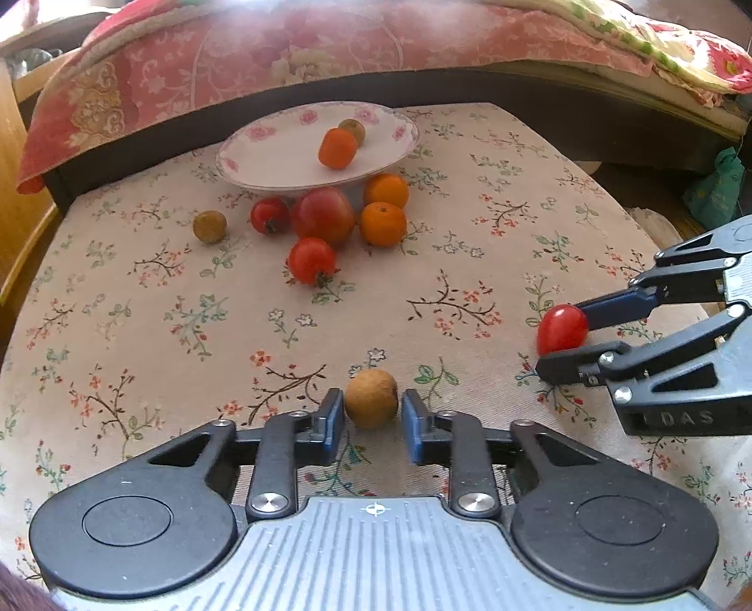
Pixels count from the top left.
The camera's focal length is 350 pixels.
<question>If a hook dragged the floral cloth at x=147, y=333 horizontally until it lined up with the picture's centre, would it move right or left?</question>
<answer>right</answer>
<question>Suppose someone stood far beyond both objects, looking straight back toward the camera. Which would be nearer to them, the small brown fruit at x=372, y=402 or the orange fruit at x=382, y=221?</question>
<answer>the orange fruit</answer>
